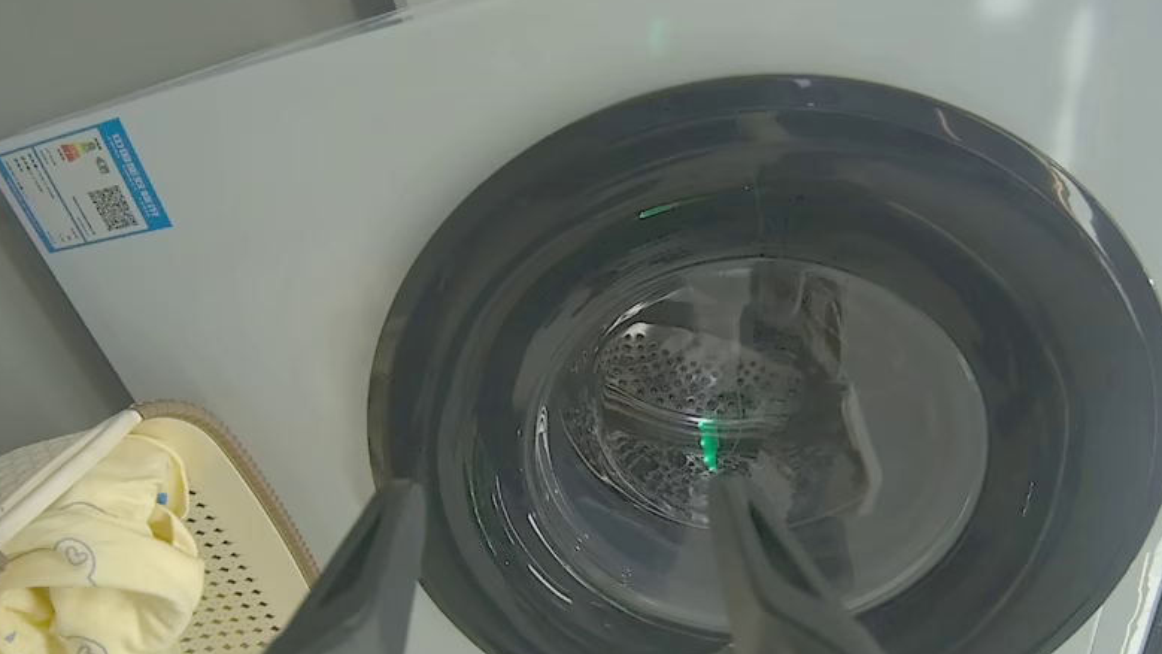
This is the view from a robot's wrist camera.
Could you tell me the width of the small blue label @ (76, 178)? 6.3 cm.
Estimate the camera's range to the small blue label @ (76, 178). 42.6 cm.
